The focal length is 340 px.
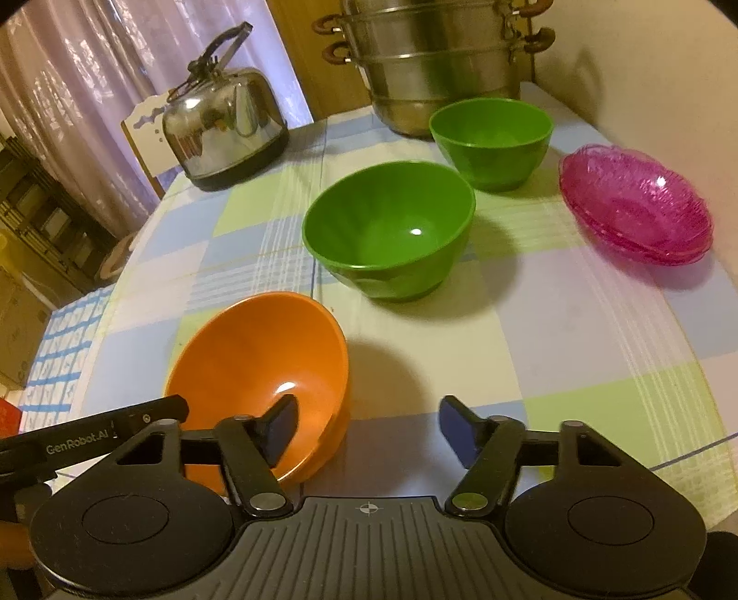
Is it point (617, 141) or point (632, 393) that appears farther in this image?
point (617, 141)

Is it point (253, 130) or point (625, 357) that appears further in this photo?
point (253, 130)

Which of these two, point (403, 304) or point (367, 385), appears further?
point (403, 304)

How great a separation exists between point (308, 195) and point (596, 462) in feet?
1.579

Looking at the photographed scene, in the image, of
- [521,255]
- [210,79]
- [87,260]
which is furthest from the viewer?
[87,260]

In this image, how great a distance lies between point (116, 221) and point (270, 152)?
6.290 feet

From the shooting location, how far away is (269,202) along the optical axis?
1.619 feet

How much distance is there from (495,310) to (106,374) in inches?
19.13

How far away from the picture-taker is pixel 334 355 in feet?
0.758

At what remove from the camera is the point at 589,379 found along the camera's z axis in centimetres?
22.2

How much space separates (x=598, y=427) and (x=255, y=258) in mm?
409

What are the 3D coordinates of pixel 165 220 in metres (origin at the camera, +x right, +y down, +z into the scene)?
(-0.393, -0.196, 0.576)

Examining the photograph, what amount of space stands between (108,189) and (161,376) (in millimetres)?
1985

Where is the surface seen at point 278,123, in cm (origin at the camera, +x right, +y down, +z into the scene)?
(-16.3, -36.6, 55.5)

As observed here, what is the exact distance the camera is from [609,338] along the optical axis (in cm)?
23.5

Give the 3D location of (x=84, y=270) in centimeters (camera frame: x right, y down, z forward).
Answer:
(-181.7, -32.1, 166.6)

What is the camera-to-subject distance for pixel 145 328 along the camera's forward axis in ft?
1.318

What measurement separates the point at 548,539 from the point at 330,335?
0.193 meters

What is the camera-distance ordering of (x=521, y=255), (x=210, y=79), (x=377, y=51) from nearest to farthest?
(x=521, y=255) < (x=377, y=51) < (x=210, y=79)

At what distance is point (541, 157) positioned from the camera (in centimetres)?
32.3

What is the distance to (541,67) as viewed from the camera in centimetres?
51.2

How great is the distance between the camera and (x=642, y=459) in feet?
0.567

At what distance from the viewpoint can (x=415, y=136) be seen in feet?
1.635
